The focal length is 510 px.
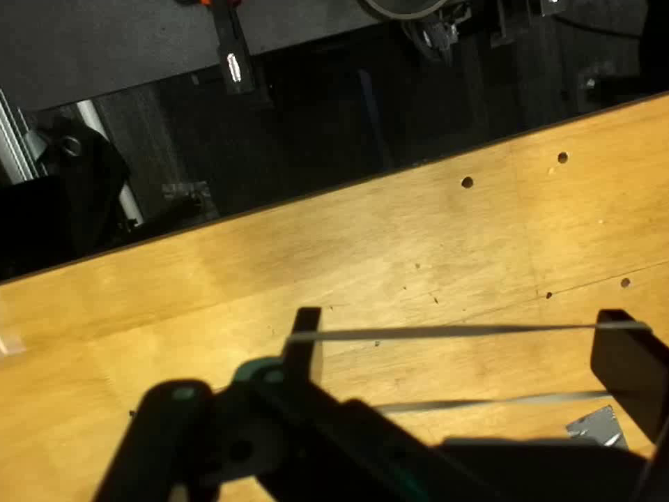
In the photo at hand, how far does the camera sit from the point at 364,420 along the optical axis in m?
0.093

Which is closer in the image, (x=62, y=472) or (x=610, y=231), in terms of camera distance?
(x=610, y=231)

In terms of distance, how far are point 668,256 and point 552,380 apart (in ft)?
0.506

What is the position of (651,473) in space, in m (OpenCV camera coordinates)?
(0.048, 0.034, 0.074)

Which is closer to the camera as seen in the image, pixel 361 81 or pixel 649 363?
pixel 649 363

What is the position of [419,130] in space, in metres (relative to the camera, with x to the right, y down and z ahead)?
(0.218, -0.309, 1.297)

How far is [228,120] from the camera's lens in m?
1.286

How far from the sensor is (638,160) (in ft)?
1.376

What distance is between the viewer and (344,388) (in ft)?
1.569

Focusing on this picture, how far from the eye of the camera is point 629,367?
0.135 m

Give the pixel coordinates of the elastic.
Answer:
(458, 330)

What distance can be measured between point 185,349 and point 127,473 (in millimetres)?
396

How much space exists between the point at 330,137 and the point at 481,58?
0.419 m

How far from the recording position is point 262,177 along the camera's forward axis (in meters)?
1.335

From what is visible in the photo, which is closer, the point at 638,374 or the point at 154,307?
the point at 638,374

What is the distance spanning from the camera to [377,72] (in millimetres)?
1252

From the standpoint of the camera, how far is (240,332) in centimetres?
46.3

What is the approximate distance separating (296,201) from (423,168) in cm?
10.9
